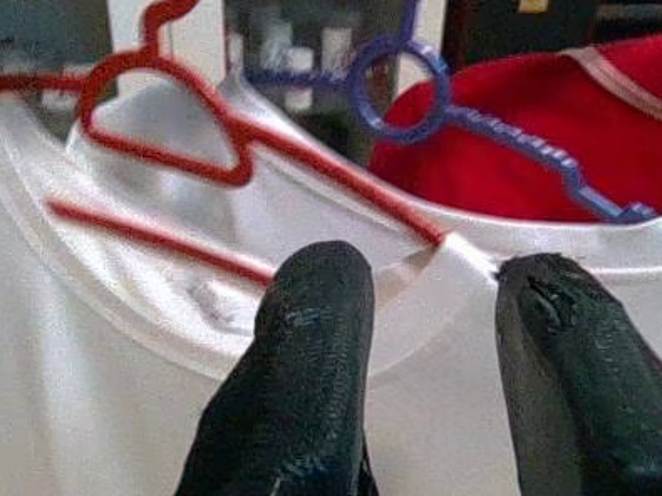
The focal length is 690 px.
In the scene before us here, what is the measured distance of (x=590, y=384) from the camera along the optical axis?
67mm

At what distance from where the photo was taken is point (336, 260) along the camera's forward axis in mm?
89

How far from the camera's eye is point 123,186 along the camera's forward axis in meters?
0.287

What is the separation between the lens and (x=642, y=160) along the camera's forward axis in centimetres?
30.8

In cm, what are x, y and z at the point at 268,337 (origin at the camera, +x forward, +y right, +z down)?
(7.6, -0.7, 1.0)

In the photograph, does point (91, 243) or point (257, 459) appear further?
point (91, 243)

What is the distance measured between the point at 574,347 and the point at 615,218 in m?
0.198

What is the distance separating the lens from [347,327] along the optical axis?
3.01 inches

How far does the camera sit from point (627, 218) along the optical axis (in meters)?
0.249

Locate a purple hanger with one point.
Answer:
(408, 77)

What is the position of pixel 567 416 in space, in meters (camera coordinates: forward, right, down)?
(0.067, 0.024, 0.017)

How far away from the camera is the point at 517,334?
86mm

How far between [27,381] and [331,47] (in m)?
0.735

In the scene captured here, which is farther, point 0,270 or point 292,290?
point 0,270

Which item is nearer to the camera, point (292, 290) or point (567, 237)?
point (292, 290)

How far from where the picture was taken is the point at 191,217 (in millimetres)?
293

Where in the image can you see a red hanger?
(163, 103)

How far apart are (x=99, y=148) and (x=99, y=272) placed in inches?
2.05
